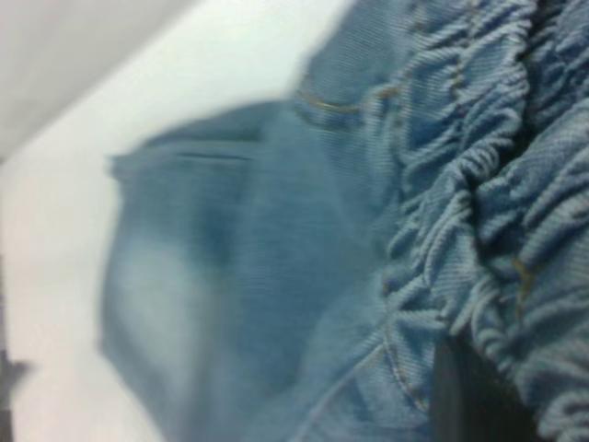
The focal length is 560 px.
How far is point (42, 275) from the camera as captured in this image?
769 mm

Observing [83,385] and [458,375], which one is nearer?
[458,375]

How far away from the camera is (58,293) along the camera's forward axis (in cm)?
71.5

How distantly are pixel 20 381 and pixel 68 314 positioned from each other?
264 mm

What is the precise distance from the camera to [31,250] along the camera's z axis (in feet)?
2.655

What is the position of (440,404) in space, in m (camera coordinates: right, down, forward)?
(0.032, 0.038, 0.120)

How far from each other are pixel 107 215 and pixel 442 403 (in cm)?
51.9

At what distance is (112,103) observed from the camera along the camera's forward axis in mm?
570

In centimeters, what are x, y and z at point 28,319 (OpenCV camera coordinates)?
(-38.3, 13.6, 82.8)

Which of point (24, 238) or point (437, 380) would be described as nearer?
point (437, 380)

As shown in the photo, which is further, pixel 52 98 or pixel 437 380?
pixel 52 98

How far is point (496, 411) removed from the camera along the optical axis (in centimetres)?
9.3

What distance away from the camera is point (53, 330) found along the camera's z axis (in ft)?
2.397

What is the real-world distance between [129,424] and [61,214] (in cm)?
29.0

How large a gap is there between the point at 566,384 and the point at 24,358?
885 millimetres

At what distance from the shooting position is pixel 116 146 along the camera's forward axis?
56.1 centimetres

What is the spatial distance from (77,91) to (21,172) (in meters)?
0.266

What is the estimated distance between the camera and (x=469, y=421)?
9.0cm

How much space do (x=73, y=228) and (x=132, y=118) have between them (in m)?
0.206

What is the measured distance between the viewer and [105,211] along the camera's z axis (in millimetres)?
589

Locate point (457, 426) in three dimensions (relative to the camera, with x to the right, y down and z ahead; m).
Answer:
(0.027, 0.032, 0.091)
